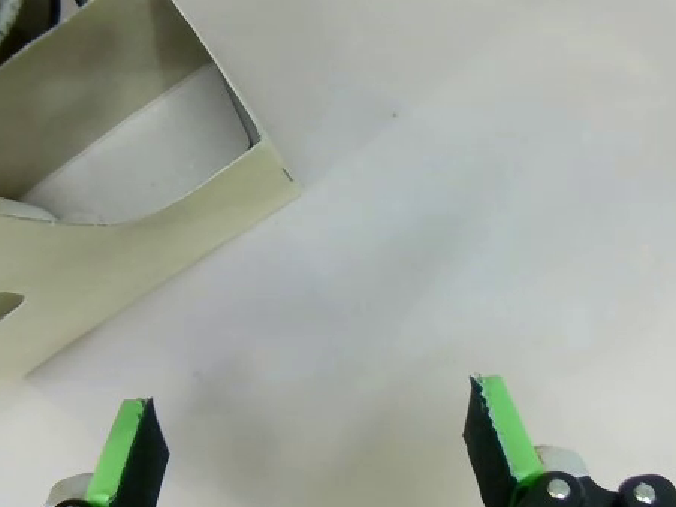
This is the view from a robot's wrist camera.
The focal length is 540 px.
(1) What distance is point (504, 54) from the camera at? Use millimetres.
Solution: 246
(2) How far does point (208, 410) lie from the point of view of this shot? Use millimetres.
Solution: 243
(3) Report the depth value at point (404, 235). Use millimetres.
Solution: 242
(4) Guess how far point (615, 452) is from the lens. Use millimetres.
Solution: 224
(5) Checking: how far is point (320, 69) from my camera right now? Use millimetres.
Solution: 253
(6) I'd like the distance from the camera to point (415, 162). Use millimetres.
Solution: 245
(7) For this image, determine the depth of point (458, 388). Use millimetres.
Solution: 234
